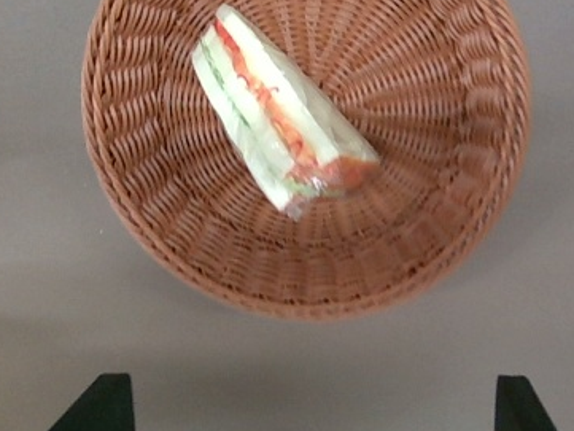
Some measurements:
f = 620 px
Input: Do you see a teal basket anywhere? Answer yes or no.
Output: no
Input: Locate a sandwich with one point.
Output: (279, 115)
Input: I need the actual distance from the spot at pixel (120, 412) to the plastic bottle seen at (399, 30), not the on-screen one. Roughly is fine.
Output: not in the image
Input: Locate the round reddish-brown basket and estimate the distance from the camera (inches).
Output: (156, 196), 18 inches
